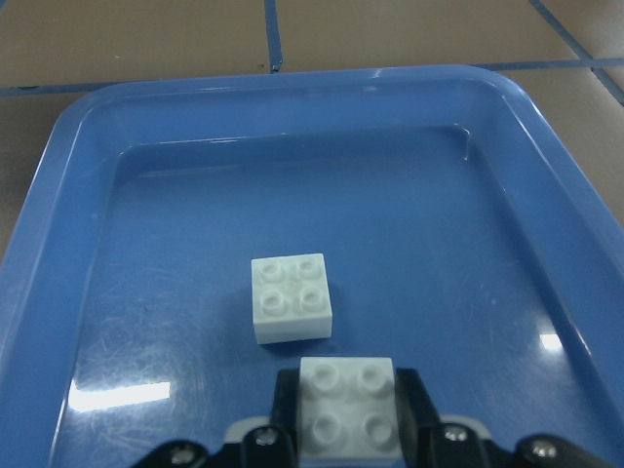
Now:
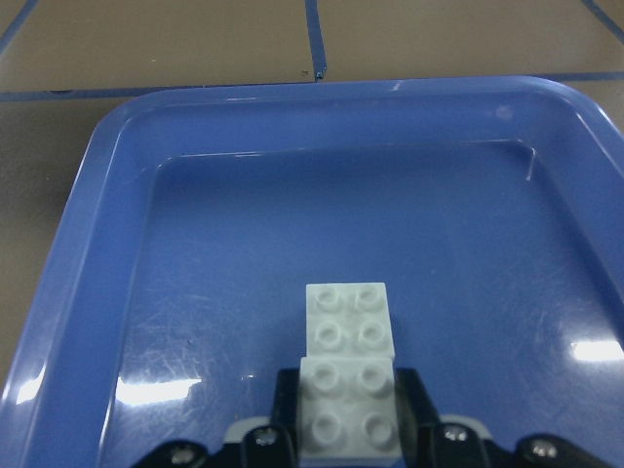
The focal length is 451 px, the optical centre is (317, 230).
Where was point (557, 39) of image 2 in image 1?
[501, 32]
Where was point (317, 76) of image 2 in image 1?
[273, 69]
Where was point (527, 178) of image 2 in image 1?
[465, 159]
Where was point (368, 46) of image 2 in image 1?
[323, 40]
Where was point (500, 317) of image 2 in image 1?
[431, 282]
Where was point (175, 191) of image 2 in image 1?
[136, 177]
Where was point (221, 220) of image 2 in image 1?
[179, 203]
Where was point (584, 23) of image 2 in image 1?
[527, 17]
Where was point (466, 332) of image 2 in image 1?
[400, 296]
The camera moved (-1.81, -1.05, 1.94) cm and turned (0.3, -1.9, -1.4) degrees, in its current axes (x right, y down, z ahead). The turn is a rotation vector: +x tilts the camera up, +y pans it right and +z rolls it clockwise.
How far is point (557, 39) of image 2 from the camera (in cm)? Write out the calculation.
Same point in image 1: (501, 32)
Lens distortion: small
Without the rotation = (501, 32) rotated by (-0.3, 1.9, 1.4) degrees = (523, 37)
Parallax in x = 523 − 557 = -34 px
Pixels from centre = 523 − 317 = 206 px
Depth = (focal length × move right − pixels from centre × move ahead) ÷ parallax = (451 × (-1.81) − 206 × 1.94) ÷ (-34) = (-816.31 − 399.64) ÷ (-34) = -1215.95 ÷ (-34) = 35.8 cm
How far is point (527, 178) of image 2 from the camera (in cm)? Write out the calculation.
Same point in image 1: (465, 159)
Lens distortion: small
Without the rotation = (465, 159) rotated by (-0.3, 1.9, 1.4) degrees = (483, 164)
Parallax in x = 483 − 527 = -44 px
Pixels from centre = 483 − 317 = 166 px
Depth = (focal length × move right − pixels from centre × move ahead) ÷ parallax = (451 × (-1.81) − 166 × 1.94) ÷ (-44) = (-816.31 − 322.04) ÷ (-44) = -1138.35 ÷ (-44) = 25.9 cm
